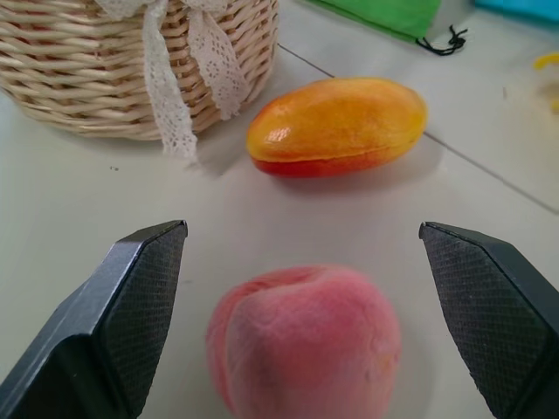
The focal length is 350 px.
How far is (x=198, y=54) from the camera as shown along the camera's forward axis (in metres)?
0.192

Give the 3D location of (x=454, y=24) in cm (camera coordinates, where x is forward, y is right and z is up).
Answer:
(32.7, 17.2, 17.6)

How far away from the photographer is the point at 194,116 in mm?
219

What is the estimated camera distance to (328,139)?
18.6 cm

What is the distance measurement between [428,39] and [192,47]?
0.232 meters

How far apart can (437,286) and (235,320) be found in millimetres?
57

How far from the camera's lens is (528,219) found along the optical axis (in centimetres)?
20.4

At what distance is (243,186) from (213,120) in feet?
0.188

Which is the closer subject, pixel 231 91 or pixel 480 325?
pixel 480 325

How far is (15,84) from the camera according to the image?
0.201m

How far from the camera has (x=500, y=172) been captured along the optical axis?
0.743ft

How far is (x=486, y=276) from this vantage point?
0.236 ft

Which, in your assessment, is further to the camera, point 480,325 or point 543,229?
point 543,229

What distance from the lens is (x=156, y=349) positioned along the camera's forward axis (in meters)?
0.079

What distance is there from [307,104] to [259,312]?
0.443ft

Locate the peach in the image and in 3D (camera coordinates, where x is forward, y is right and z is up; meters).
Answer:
(304, 341), at (0.094, 0.008, -0.036)

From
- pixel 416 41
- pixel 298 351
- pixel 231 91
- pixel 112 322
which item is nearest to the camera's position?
pixel 112 322

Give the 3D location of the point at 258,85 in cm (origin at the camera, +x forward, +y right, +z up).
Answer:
(25.5, -1.2, 9.2)
